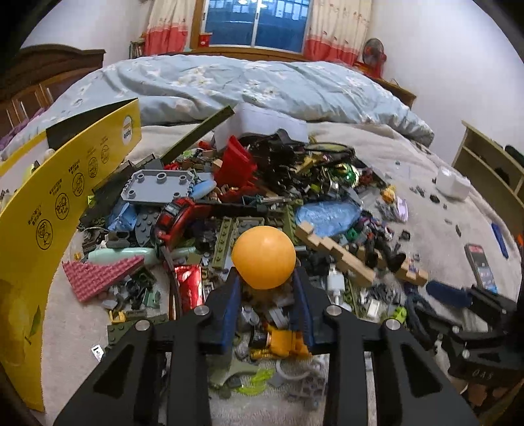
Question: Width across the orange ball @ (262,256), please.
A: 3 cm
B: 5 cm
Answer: A

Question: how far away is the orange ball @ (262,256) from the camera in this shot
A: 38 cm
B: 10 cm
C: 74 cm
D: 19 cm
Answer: B

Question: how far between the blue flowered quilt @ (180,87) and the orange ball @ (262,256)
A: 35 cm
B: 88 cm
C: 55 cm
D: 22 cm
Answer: C

